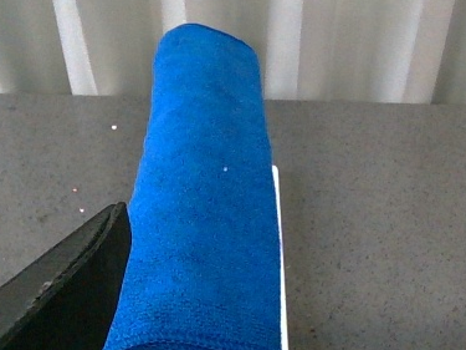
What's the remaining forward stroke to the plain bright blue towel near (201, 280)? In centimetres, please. 11.8 centimetres
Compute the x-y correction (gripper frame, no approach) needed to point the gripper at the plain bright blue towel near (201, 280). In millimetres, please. left 53 millimetres; down 146 millimetres
